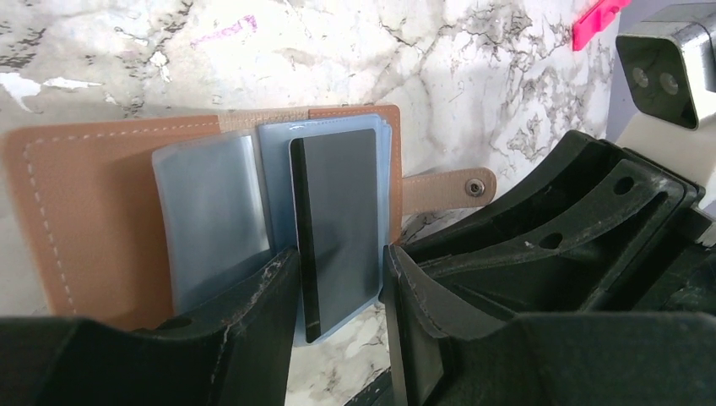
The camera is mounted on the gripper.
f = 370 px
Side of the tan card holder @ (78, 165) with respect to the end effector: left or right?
Left, judging by the image.

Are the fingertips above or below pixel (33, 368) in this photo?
The fingertips appear above pixel (33, 368) in the photo.

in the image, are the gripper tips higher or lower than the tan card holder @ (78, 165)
In the image, the gripper tips appear lower than the tan card holder @ (78, 165).

